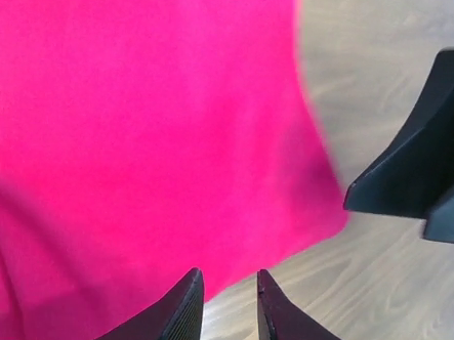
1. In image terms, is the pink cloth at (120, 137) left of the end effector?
Yes.
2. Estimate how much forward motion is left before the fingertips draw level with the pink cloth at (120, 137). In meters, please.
~0.086 m.
